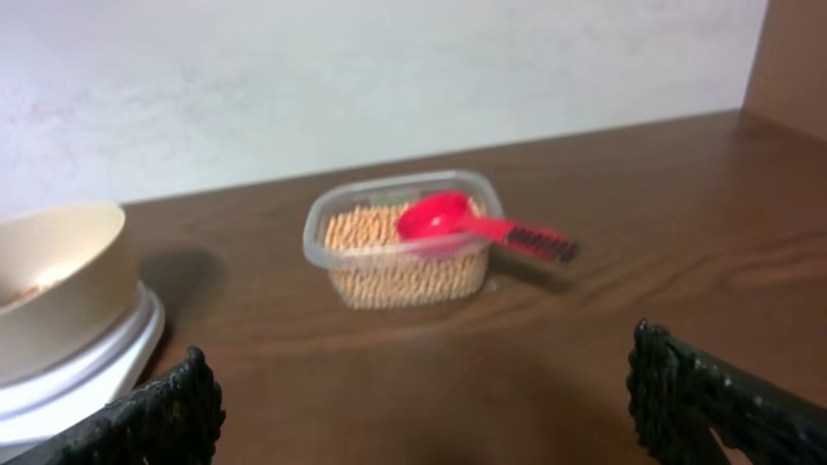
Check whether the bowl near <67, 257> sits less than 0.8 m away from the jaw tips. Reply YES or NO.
YES.

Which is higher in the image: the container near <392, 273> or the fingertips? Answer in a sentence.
In the image, the container near <392, 273> appears higher than the fingertips.

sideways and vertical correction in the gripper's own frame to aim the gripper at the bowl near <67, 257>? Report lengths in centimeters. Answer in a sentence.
It's 30.8 cm to the left and 10.5 cm down in the gripper's frame.

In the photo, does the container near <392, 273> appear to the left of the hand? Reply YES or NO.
YES.

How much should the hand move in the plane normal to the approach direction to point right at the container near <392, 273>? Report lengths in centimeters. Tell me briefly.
It's 1.5 cm to the left and 9.1 cm down.

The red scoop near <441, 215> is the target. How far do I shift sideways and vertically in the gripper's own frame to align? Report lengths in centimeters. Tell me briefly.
Go 2.4 cm to the right and 5.7 cm down.

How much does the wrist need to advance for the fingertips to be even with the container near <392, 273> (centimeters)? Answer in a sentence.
The remaining forward travel before the fingers are even with the container near <392, 273> is 20.6 cm.

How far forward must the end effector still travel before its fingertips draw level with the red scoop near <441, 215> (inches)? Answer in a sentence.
To be level with the red scoop near <441, 215>, the gripper must still advance 9.4 in.

